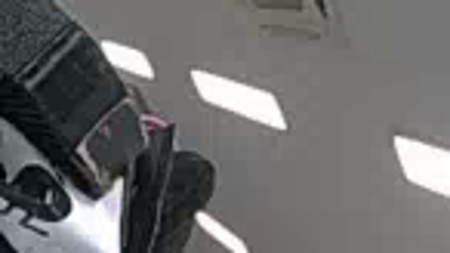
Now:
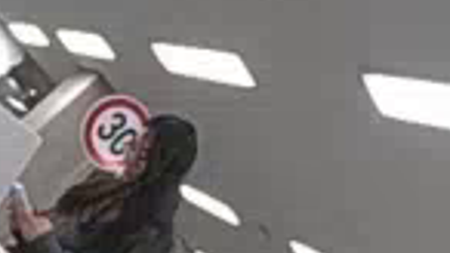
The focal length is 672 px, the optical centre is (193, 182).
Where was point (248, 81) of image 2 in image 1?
[280, 123]
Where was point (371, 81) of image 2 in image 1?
[401, 144]
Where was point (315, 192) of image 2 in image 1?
[330, 243]
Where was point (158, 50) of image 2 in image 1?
[197, 77]
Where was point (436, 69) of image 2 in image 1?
out of view
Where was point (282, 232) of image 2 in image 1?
out of view
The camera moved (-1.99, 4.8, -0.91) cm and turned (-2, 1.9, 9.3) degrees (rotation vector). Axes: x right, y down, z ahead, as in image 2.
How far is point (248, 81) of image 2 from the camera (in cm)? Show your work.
In image 1: (280, 123)
Lens distortion: small
Corrected for the turn = (280, 123) rotated by (2, -1.9, -9.3) degrees = (245, 88)
Shift in y = 88 - 81 = 7 px, too small to triangulate
Depth by eye ~ 451.2 cm
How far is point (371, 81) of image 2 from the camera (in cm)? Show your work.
In image 1: (401, 144)
Lens distortion: small
Corrected for the turn = (401, 144) rotated by (2, -1.9, -9.3) degrees = (367, 90)
Shift in y = 90 - 81 = 9 px, too small to triangulate
Depth by eye ~ 334.2 cm
